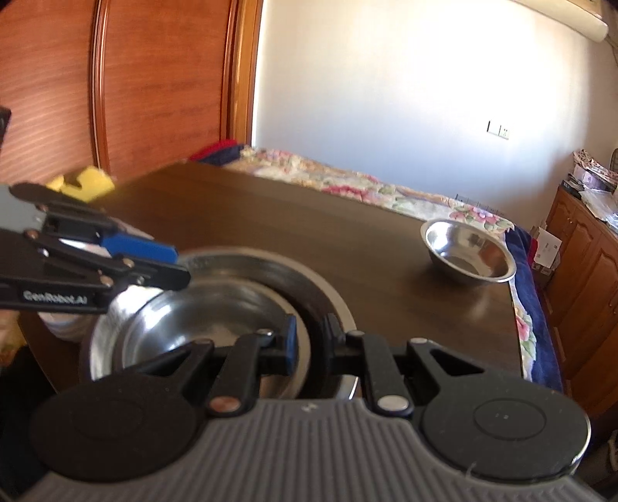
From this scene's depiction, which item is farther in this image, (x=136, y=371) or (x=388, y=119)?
(x=388, y=119)

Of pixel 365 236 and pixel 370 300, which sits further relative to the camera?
pixel 365 236

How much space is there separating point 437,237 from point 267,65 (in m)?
2.288

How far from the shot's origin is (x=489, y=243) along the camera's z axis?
0.323 m

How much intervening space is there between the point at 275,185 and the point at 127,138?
758mm

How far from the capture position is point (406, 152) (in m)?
1.879

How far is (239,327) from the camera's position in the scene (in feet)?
0.585

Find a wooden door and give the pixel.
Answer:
[135, 89]

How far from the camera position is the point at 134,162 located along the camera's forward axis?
2.961ft

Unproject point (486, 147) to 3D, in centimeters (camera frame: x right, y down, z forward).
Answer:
(120.6, -72.7, 159.2)

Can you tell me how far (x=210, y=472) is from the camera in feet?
0.125

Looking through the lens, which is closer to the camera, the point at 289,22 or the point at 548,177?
the point at 548,177

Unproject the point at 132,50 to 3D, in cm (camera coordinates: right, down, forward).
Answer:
(-62.8, -71.0, 65.3)

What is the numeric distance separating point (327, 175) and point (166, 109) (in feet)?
2.640

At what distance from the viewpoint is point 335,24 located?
5.193ft

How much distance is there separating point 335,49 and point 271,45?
0.557 metres

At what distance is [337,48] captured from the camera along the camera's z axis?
1.687m

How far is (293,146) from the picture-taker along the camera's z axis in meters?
2.237
